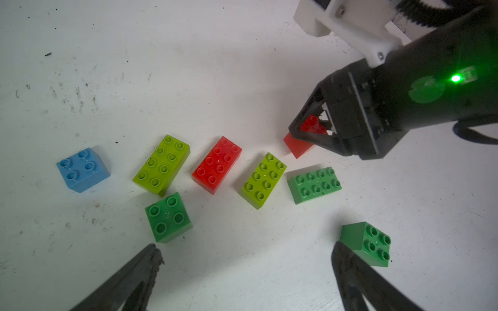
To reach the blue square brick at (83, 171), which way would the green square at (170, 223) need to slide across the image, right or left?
left
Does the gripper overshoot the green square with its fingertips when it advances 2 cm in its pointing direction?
no
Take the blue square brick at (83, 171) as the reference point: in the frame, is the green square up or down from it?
down
